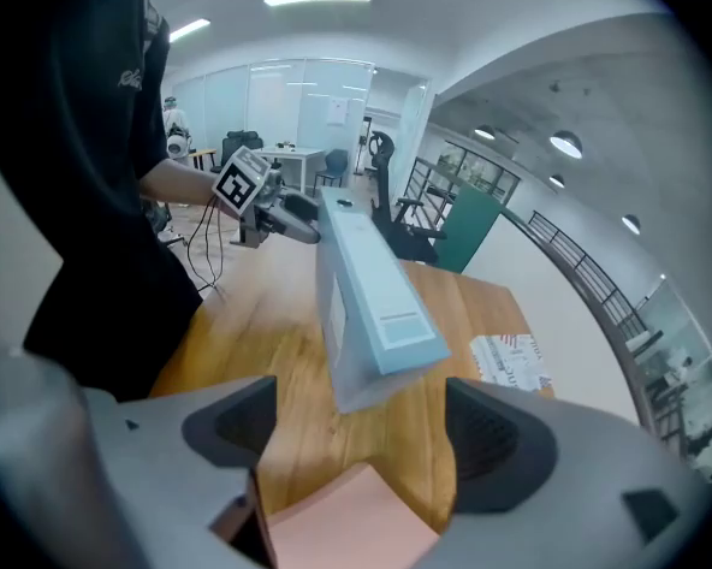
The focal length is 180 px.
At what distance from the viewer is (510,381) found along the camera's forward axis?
1.017 feet

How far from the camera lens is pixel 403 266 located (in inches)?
23.18

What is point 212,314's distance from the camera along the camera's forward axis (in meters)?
0.343

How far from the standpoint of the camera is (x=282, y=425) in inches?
9.34

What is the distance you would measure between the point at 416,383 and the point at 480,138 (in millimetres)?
6350

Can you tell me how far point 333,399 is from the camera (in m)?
0.282

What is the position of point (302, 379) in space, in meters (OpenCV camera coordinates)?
(-0.097, 0.171, 0.298)

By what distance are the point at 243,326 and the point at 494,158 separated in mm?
6964

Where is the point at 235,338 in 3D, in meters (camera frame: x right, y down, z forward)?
(-0.245, 0.108, 0.320)

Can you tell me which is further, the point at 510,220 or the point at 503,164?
the point at 503,164

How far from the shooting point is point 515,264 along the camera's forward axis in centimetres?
62.9

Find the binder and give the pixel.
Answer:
(375, 307)

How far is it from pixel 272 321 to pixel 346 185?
366.1cm

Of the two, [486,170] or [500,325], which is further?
[486,170]

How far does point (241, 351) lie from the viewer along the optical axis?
305 mm

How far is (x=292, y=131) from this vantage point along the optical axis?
2.696 metres

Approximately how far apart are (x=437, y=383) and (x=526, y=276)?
23.90 inches

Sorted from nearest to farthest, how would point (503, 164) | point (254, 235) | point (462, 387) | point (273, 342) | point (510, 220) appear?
point (462, 387) → point (254, 235) → point (273, 342) → point (510, 220) → point (503, 164)
